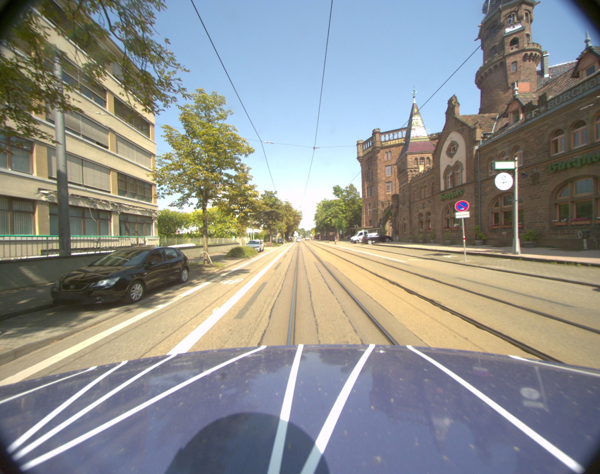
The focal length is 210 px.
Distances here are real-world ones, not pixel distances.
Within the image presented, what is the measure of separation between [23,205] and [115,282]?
56.7 feet

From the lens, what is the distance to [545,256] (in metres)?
10.7

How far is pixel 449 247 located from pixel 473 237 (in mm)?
1882

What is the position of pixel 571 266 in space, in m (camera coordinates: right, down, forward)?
(10.68, 1.08, 8.32)

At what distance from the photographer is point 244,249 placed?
1856 centimetres

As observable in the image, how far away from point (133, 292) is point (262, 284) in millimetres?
3652

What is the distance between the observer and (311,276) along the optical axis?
9.03 metres

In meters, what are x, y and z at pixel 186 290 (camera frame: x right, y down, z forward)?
(-4.08, 1.82, 7.50)

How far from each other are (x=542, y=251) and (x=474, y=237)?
493 centimetres

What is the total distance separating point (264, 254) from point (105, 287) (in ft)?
56.5

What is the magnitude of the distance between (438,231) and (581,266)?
47.1 feet

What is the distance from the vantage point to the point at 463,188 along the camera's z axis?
18334 mm

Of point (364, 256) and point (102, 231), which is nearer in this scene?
point (364, 256)

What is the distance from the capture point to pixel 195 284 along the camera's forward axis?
8461 millimetres

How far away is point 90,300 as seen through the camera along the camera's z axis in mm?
4785

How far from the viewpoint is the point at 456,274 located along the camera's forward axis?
868 centimetres

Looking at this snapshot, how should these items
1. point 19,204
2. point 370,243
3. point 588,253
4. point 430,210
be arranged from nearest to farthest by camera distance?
point 588,253 < point 19,204 < point 430,210 < point 370,243

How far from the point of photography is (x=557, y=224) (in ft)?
40.4

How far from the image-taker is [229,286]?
24.7 feet

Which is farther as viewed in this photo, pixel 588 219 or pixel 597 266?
pixel 588 219

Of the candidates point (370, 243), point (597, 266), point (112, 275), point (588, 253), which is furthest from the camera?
point (370, 243)

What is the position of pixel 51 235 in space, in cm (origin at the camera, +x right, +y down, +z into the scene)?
(-1874, -31, 1581)

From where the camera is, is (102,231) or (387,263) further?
(102,231)
